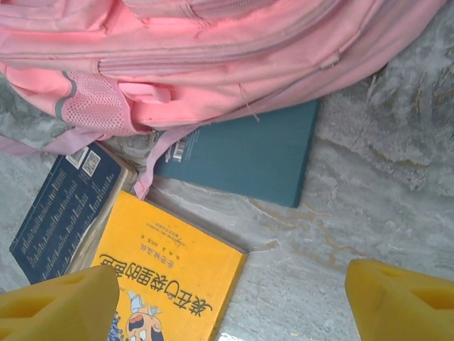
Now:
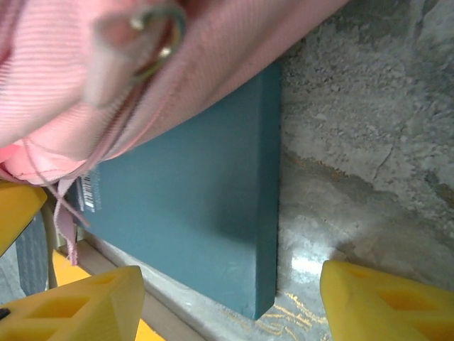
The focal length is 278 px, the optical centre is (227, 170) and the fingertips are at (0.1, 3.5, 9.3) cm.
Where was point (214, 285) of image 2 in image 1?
[270, 193]
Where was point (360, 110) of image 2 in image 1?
[348, 122]
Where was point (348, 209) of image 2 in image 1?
[339, 159]
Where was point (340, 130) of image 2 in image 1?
[340, 129]
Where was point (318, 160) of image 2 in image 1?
[329, 140]
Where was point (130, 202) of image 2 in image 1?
[220, 153]
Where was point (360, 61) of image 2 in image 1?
[350, 106]
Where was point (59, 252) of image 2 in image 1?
[127, 192]
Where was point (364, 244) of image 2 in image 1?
[344, 173]
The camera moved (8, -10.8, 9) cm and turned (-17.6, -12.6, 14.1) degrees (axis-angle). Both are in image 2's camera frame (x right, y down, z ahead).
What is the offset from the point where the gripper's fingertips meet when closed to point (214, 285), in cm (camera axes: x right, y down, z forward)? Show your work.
Same point in image 1: (270, 193)
Lens distortion: small
Without the rotation = (270, 193) rotated by (17.6, 12.6, -14.1) degrees = (332, 85)
Parallax in y = 85 − 285 = -200 px
Pixels from centre = 85 − 170 = -85 px
Depth = (focal length × move down − pixels from centre × move ahead) / parallax = (278 × (-10.8) − (-85) × 9) / (-200) = (-3002.4 − (-765)) / (-200) = -2237.4 / (-200) = 11.2 cm
Right of the camera = (x − centre x) × depth / focal length = (214 − 227) × 11.2 / 278 = -0.5 cm
Down from the camera = (y − centre y) × depth / focal length = (285 − 170) × 11.2 / 278 = 4.6 cm
Offset = (right, down, depth) − fingertips = (-0.5, 4.6, 11.2) − (0.1, 3.5, 9.3) = (-0.6, 1.1, 1.9) cm
Between the fingers? maybe
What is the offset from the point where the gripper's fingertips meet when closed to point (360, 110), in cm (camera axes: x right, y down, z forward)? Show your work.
Same point in image 1: (348, 122)
Lens distortion: small
Without the rotation = (348, 122) rotated by (17.6, 12.6, -14.1) degrees = (421, -35)
Parallax in y = -35 − 110 = -145 px
Pixels from centre = -35 − 170 = -205 px
Depth = (focal length × move down − pixels from centre × move ahead) / parallax = (278 × (-10.8) − (-205) × 9) / (-145) = (-3002.4 − (-1845)) / (-145) = -1157.4 / (-145) = 8.0 cm
Right of the camera = (x − centre x) × depth / focal length = (360 − 227) × 8.0 / 278 = 3.8 cm
Down from the camera = (y − centre y) × depth / focal length = (110 − 170) × 8.0 / 278 = -1.7 cm
Offset = (right, down, depth) − fingertips = (3.8, -1.7, 8.0) − (0.1, 3.5, 9.3) = (3.7, -5.2, -1.3) cm
Between the fingers? no
